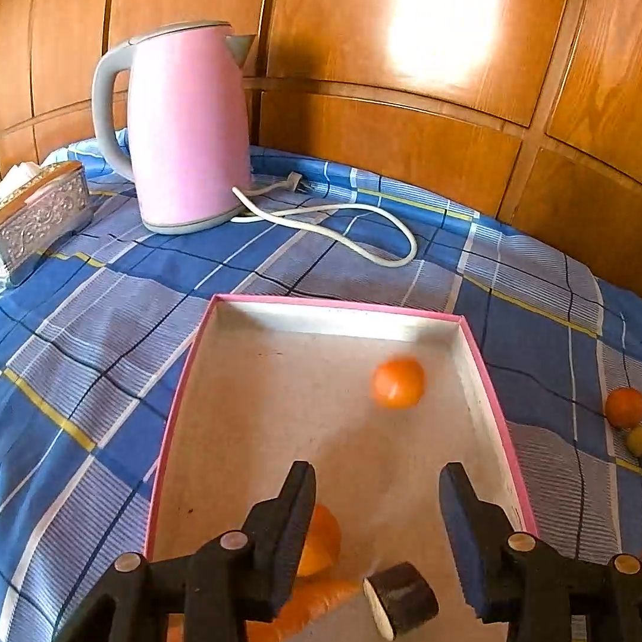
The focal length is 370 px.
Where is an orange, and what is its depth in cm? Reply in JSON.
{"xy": [399, 384], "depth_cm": 22.0}
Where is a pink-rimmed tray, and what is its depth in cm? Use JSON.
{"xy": [488, 390], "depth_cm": 22.9}
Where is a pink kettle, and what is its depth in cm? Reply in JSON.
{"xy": [182, 128], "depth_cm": 26.2}
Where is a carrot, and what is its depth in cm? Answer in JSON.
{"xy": [313, 607], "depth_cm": 13.5}
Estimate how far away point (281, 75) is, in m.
0.367
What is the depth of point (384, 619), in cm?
13.1
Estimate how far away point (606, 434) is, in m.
0.267
